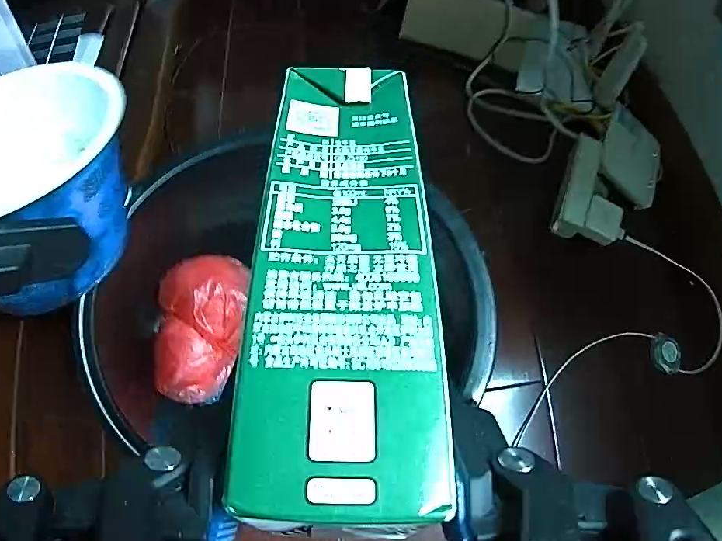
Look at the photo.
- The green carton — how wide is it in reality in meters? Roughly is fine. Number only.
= 0.04
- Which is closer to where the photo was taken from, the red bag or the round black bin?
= round black bin
